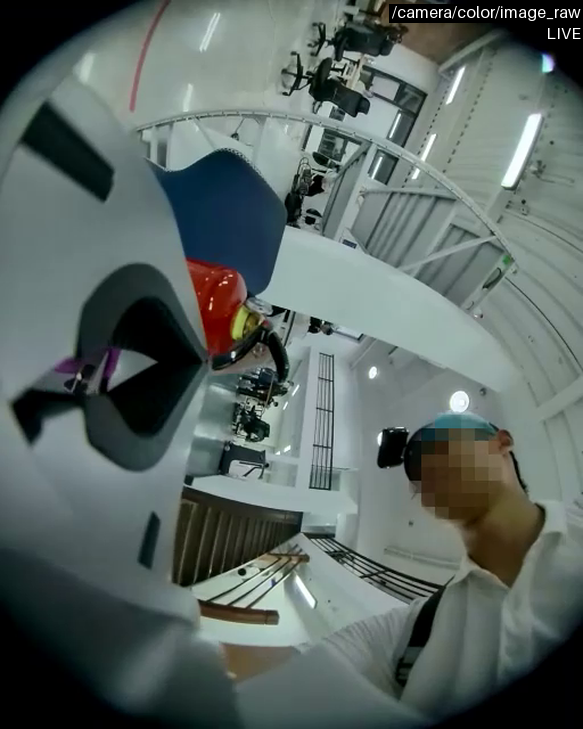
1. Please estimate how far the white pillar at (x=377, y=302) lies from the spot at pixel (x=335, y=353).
~7243 millimeters
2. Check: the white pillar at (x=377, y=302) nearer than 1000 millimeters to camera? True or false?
true
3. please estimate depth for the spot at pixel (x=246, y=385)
~3963 millimeters
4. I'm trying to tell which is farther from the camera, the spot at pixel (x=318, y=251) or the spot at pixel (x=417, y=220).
the spot at pixel (x=417, y=220)
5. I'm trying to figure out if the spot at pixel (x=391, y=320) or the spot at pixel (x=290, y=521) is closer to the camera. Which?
the spot at pixel (x=391, y=320)
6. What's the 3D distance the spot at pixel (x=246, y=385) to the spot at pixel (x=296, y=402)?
~3243 millimeters
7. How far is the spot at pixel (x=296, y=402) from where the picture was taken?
~6749 millimeters
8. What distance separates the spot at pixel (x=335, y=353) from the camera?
~7606 millimeters
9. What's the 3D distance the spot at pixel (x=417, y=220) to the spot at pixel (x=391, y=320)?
~668 millimeters
